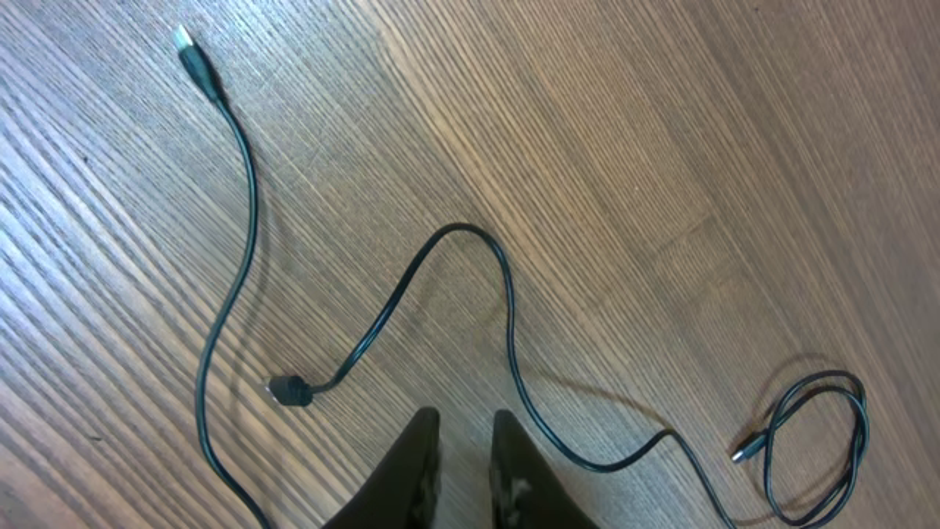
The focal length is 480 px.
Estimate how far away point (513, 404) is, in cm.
24.8
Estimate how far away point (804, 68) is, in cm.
25.6
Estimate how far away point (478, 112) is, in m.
0.221
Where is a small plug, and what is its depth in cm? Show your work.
Location: (291, 391)
Edges: (269, 391), (313, 391)
Span in the image = 313 − 269 = 44 px
Actual span ≈ 1.9 cm
Depth = focal length × actual span ÷ span in the image = 480 × 1.9 ÷ 44 = 20.7 cm
